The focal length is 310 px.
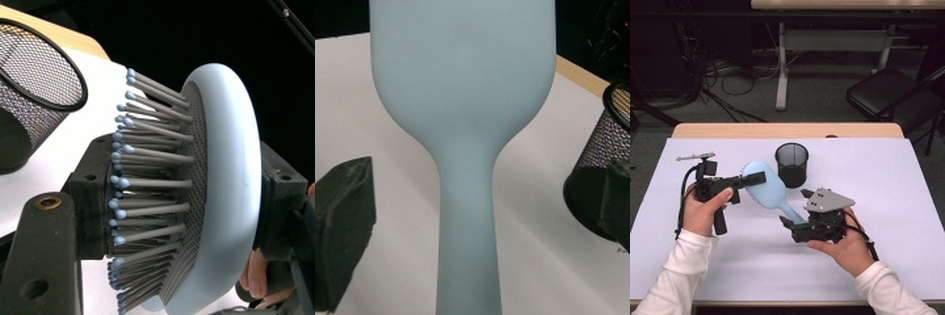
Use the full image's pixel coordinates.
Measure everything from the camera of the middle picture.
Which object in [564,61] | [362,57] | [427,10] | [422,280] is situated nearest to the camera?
[427,10]

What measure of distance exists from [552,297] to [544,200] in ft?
0.28

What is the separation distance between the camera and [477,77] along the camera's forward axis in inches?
4.32

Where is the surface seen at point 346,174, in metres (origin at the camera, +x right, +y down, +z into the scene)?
(-0.034, 0.004, 0.082)

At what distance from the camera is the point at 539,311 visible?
20.0cm

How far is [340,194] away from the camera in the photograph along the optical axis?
71mm

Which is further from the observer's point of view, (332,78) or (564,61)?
(564,61)

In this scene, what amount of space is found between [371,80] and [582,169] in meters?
0.27

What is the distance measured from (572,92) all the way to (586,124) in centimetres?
7.1

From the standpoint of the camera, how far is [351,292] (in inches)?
7.49

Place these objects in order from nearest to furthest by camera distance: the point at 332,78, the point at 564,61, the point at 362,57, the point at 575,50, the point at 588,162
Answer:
the point at 588,162, the point at 332,78, the point at 362,57, the point at 564,61, the point at 575,50

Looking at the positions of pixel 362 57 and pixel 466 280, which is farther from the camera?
pixel 362 57

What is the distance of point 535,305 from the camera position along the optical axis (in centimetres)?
20.3

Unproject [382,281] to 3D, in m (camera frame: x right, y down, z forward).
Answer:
(-0.059, 0.081, 0.198)

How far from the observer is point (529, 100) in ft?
0.38

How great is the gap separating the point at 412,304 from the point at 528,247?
0.307 feet

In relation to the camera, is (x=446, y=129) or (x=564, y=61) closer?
(x=446, y=129)

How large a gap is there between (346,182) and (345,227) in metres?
0.01

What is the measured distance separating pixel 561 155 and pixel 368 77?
247 mm

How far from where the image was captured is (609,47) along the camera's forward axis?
70.96 inches

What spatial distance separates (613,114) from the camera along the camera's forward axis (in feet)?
0.68

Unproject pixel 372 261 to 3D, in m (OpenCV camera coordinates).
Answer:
(-0.068, 0.071, 0.207)

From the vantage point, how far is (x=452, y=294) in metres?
0.11
